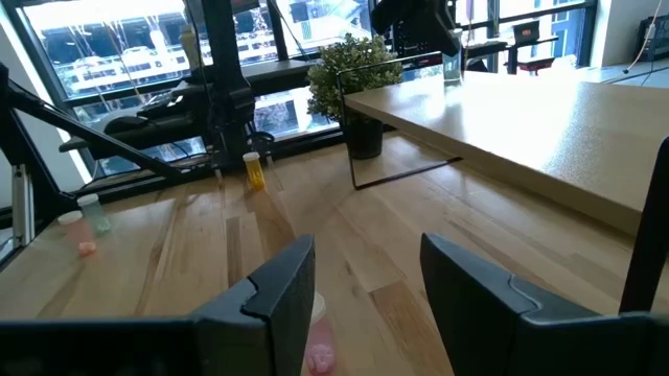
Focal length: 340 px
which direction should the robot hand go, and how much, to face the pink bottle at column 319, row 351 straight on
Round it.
left by 1 inch / down by 7 inches
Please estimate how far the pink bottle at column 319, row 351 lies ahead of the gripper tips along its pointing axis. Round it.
5 inches
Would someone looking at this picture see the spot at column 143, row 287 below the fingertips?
yes
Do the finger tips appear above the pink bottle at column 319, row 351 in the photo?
yes
